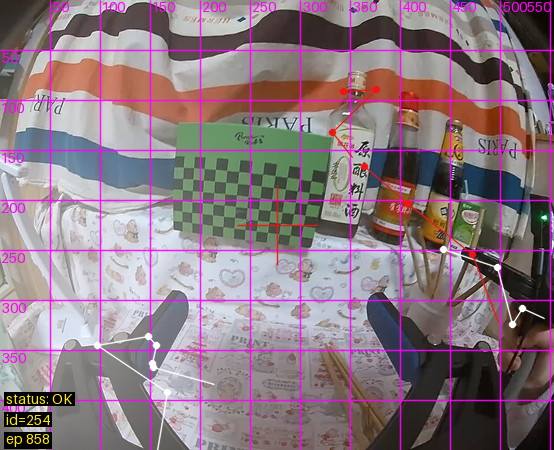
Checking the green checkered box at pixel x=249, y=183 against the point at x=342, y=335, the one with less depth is the green checkered box at pixel x=249, y=183.
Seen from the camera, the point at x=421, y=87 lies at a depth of 9.9 inches.
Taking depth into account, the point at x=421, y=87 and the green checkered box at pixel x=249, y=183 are 14.3 inches apart.
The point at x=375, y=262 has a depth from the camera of 11.2 inches.
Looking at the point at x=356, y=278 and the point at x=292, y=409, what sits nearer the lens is the point at x=292, y=409.
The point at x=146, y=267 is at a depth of 11.1 inches.
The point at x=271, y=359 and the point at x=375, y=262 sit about 7.8 inches from each other.
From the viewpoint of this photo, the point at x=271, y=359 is 9.6 inches away.
